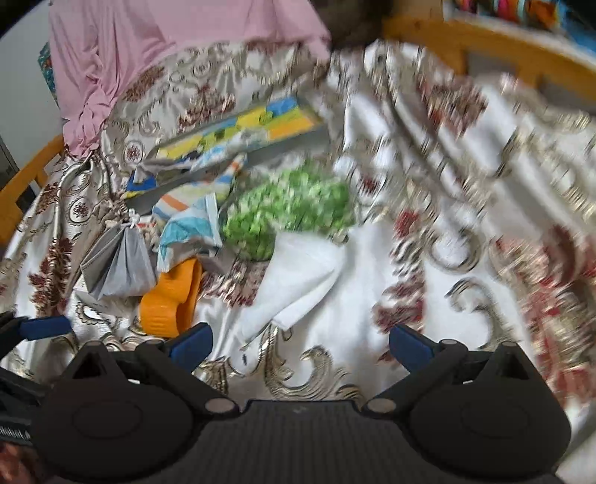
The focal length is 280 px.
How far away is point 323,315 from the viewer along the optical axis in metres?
0.234

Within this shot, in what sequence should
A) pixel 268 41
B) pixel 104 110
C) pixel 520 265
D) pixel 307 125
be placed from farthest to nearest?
pixel 104 110 > pixel 268 41 > pixel 307 125 > pixel 520 265

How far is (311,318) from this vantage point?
0.233m

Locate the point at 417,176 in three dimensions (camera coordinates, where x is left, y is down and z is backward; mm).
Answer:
(-137, -98, -296)

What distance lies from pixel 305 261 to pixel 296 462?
0.187 meters

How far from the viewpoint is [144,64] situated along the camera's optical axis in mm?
764

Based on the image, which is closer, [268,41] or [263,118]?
[263,118]

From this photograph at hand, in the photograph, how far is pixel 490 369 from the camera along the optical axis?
61mm

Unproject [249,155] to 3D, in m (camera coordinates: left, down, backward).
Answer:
(0.074, -0.151, -0.376)

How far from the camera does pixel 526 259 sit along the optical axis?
0.620ft

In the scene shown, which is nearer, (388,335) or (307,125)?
(388,335)

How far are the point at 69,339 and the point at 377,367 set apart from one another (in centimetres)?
29.4

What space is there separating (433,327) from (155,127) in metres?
0.701

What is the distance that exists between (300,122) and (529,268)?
17.98 inches

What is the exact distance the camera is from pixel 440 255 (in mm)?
236

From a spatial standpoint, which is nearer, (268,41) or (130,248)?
(130,248)

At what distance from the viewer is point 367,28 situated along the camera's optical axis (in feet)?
1.827

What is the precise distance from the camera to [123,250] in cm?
26.3

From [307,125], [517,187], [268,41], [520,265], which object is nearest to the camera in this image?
[520,265]

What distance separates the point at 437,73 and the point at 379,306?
0.445 metres

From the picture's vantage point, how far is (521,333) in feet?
0.484

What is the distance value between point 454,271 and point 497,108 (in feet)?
0.694

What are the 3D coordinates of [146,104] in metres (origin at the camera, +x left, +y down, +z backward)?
(0.407, -0.407, -0.561)
